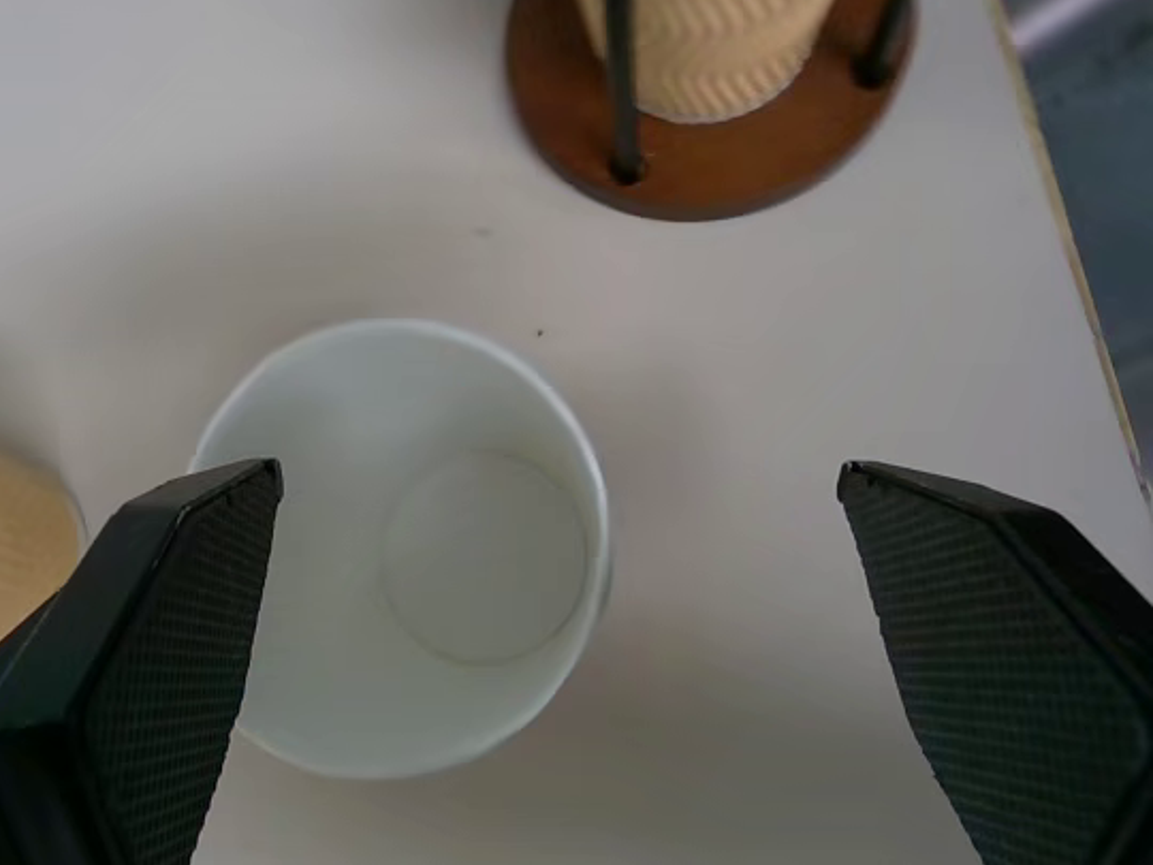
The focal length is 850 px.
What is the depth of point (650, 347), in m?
0.212
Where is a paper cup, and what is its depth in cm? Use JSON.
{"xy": [438, 579], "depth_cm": 20.1}
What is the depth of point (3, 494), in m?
0.201
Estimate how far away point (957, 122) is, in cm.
20.7
